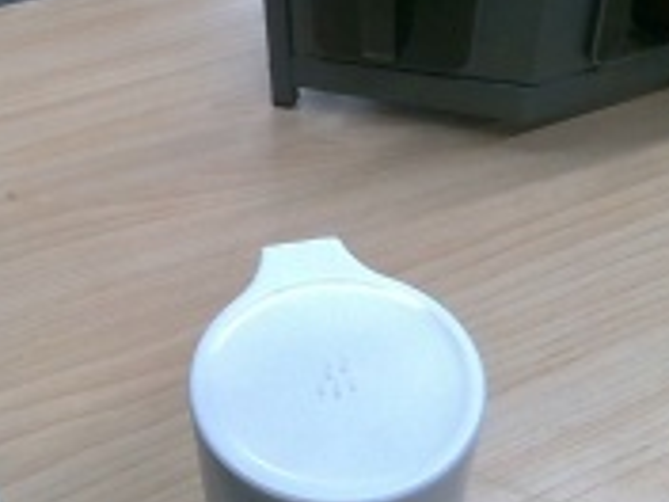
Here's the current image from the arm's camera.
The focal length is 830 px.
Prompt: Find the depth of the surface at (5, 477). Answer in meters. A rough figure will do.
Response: Close to 0.35 meters.

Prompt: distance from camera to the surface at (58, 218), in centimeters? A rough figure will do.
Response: The camera is 48 centimeters from the surface at (58, 218).

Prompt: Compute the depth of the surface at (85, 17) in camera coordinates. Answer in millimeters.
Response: Roughly 669 millimeters.

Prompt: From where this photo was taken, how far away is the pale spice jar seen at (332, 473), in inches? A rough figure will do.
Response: The pale spice jar seen at (332, 473) sits about 8 inches away.

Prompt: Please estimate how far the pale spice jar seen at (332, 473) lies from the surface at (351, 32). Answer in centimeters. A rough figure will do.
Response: Roughly 37 centimeters in a straight line.

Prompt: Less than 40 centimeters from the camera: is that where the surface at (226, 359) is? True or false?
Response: true

